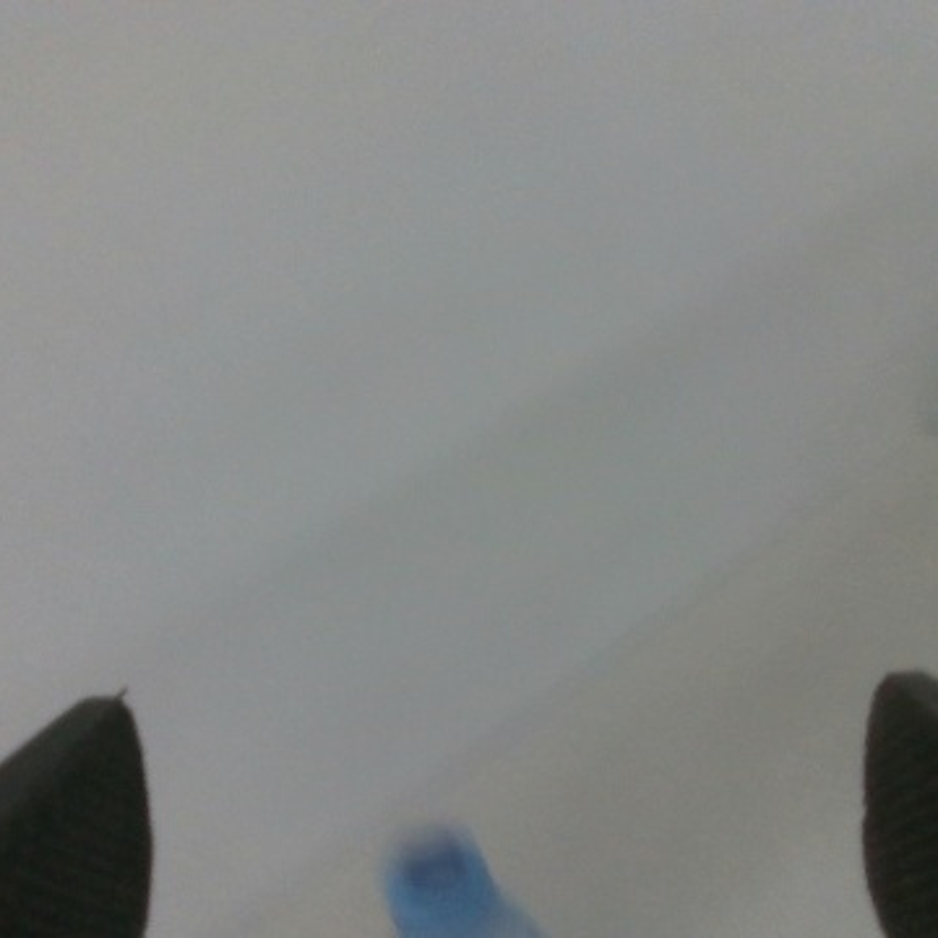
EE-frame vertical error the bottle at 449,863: Down by 169 mm.
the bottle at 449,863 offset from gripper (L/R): Left by 10 mm.
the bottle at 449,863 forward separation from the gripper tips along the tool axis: 194 mm.
